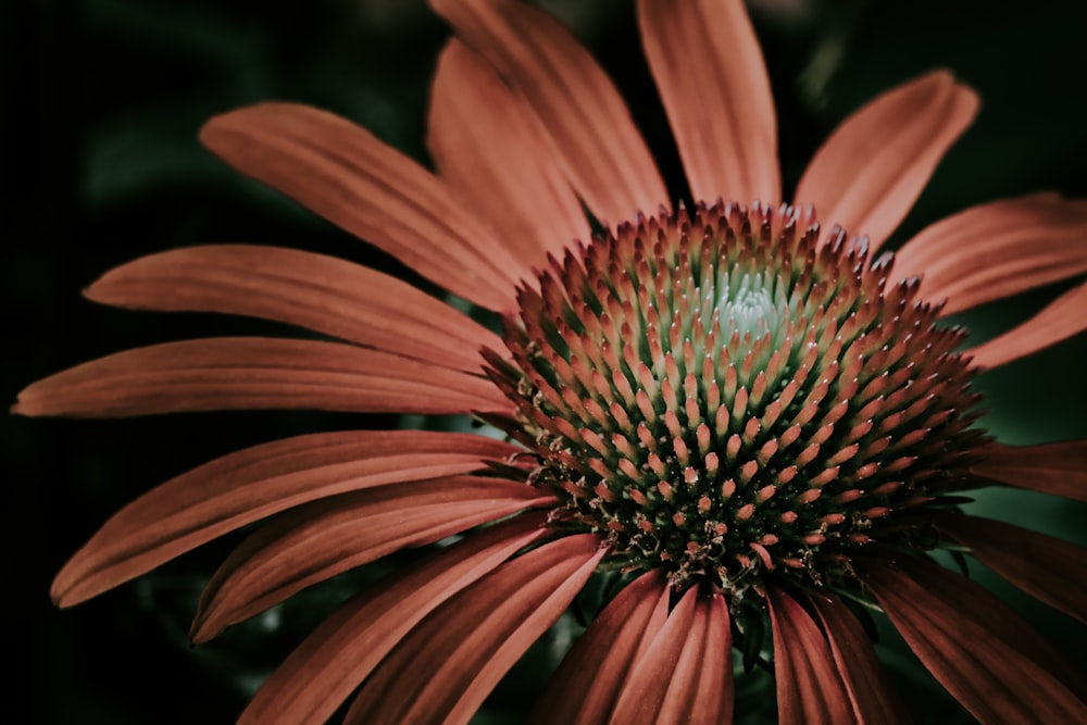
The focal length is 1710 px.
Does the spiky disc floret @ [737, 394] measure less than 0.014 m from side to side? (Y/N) N
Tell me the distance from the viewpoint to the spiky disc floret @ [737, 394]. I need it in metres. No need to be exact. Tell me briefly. It's roughly 0.12 m from the lens.
